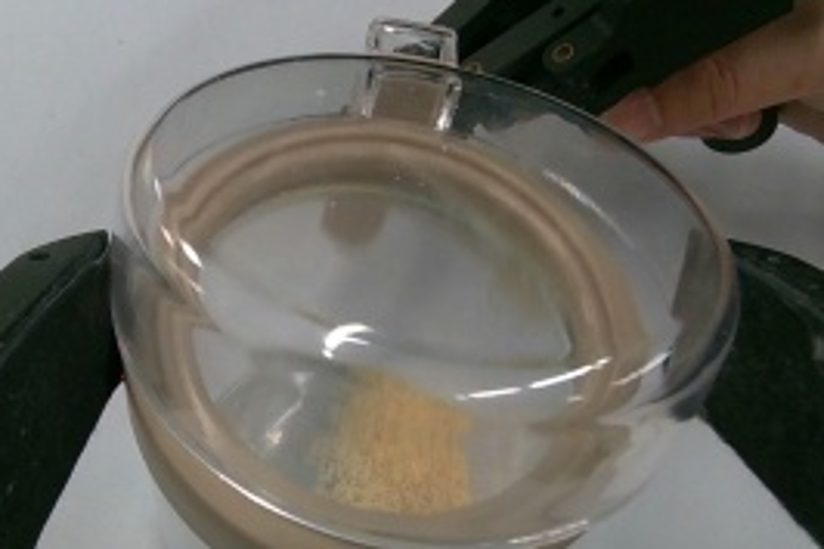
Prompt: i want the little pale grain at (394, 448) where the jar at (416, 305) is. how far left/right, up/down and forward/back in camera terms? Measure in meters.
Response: Right: 0.004 m, up: 0.016 m and forward: 0.014 m.

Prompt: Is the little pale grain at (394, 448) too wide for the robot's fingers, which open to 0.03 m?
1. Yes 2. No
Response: 2. No

